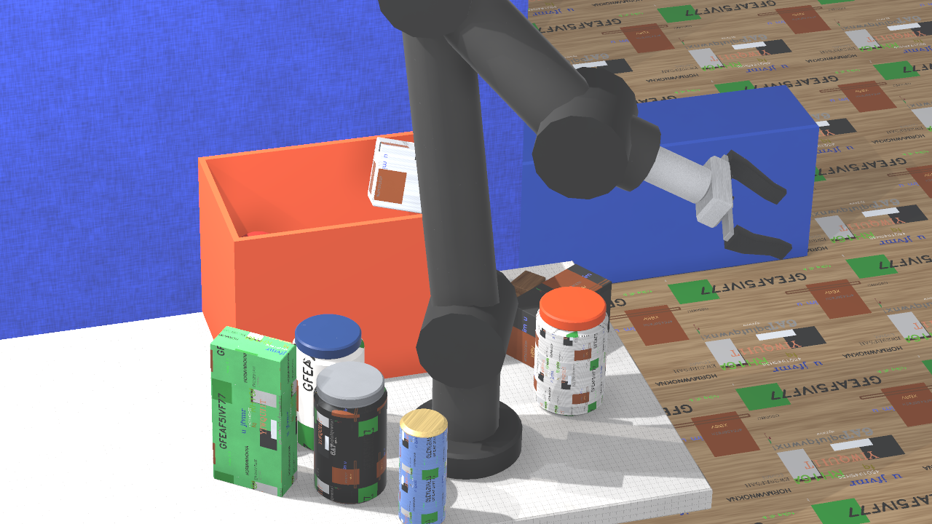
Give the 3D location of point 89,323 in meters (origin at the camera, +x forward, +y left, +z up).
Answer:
(4.072, 0.498, -0.082)

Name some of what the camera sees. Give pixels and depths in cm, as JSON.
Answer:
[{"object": "can", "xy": [422, 467], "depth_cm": 338.6}]

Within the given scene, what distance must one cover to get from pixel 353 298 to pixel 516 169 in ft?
1.911

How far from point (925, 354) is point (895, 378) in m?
0.097

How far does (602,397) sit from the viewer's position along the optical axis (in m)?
3.644

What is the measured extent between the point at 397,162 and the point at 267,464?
40.4cm

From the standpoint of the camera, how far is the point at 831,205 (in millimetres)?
5767

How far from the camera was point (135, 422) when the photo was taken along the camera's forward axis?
3603mm

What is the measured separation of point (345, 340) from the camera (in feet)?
11.465

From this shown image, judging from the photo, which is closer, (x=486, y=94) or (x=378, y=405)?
(x=378, y=405)

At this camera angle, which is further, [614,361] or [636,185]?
[614,361]

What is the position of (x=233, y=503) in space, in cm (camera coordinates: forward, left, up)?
(347.2, 26.3, -27.3)

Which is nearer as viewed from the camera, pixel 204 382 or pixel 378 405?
pixel 378 405

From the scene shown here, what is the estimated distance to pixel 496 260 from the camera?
4.207 meters

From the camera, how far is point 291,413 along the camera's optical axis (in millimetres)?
3451

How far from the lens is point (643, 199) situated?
213.94 inches

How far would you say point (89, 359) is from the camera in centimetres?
371.5

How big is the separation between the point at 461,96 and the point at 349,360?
1.227 ft
